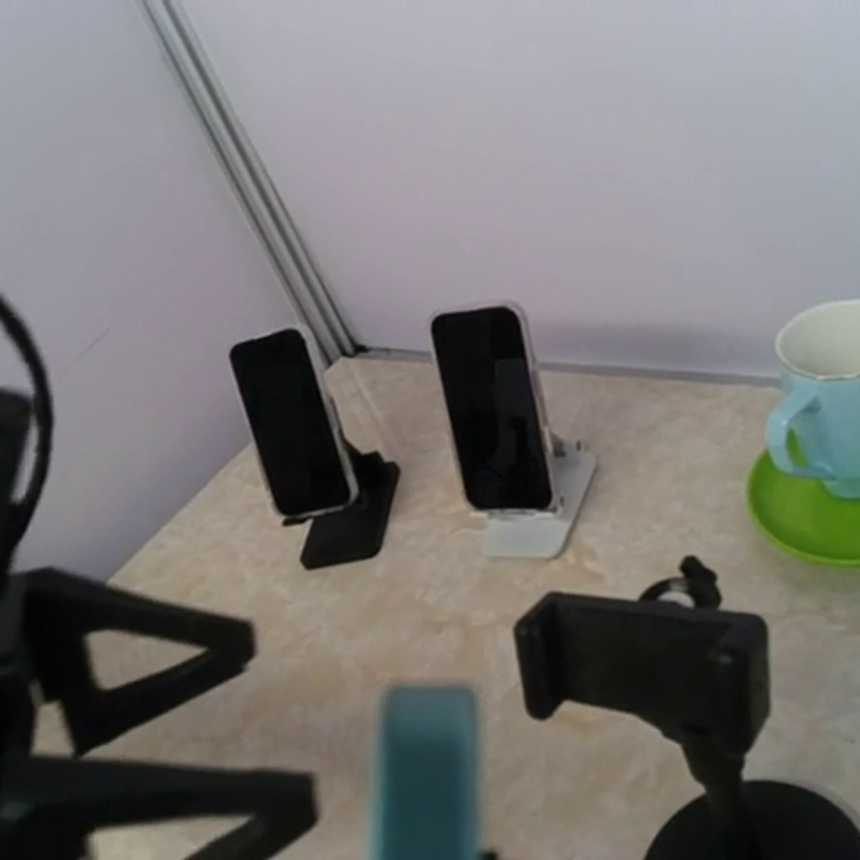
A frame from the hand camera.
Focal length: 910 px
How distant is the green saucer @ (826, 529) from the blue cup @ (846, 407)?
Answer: The estimated distance from the green saucer @ (826, 529) to the blue cup @ (846, 407) is 92 millimeters.
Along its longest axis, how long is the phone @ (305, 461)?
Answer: Lengthwise, the phone @ (305, 461) comes in at around 145 millimeters.
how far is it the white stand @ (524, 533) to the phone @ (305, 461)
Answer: As the crow flies, the white stand @ (524, 533) to the phone @ (305, 461) is 181 millimeters.
